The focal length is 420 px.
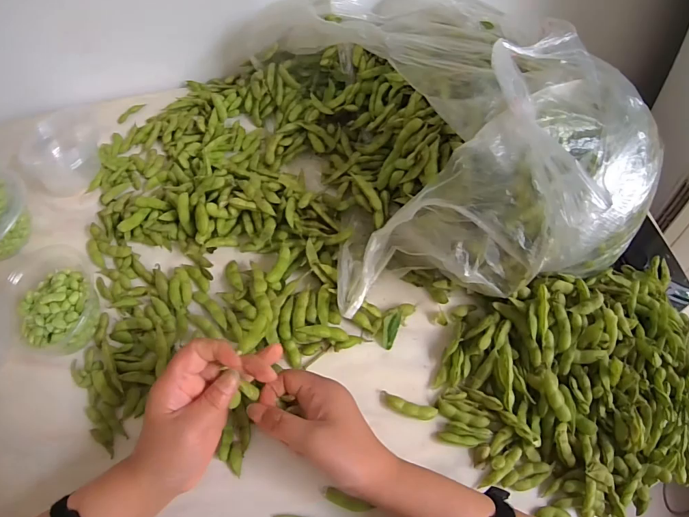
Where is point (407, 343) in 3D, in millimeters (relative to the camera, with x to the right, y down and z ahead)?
(61, 81, 392)

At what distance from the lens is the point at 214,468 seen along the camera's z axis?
313 millimetres

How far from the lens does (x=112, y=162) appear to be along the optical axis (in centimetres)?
47.9

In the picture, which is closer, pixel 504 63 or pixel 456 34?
pixel 504 63

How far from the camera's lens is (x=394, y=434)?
1.135 feet

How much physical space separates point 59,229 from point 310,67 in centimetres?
39.9

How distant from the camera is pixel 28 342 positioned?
0.311 metres

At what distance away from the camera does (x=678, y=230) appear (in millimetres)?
614

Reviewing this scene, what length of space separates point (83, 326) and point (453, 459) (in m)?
0.353

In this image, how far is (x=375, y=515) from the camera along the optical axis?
11.96 inches

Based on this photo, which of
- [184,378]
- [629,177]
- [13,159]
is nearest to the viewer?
[184,378]

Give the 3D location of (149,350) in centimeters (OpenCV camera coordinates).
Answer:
(-18.0, 8.9, 35.7)

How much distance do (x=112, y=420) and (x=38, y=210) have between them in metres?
0.291

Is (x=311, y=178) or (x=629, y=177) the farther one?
(x=311, y=178)

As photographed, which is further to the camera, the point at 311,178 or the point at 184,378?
the point at 311,178

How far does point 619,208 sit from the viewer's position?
329 mm

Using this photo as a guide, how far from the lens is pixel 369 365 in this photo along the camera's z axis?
14.94 inches

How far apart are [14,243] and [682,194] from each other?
3.409 feet

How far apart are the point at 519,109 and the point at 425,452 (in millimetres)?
296

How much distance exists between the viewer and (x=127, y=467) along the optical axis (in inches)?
9.46

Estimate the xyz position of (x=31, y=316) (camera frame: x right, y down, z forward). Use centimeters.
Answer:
(-29.5, 6.4, 31.7)

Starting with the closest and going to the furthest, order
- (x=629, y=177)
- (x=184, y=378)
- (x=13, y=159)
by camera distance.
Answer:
1. (x=184, y=378)
2. (x=629, y=177)
3. (x=13, y=159)

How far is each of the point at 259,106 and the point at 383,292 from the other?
1.026ft
